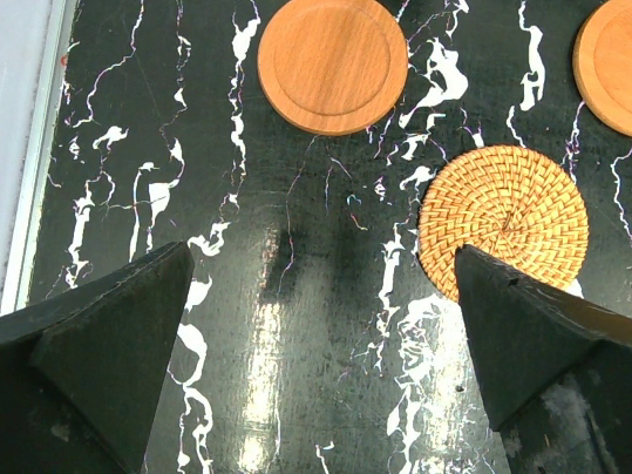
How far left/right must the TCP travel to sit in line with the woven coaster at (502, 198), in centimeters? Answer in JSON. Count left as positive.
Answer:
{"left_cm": -10}
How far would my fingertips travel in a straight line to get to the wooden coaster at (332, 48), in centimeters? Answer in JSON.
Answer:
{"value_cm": 16}
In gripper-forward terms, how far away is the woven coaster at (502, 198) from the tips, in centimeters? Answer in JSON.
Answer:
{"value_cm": 9}
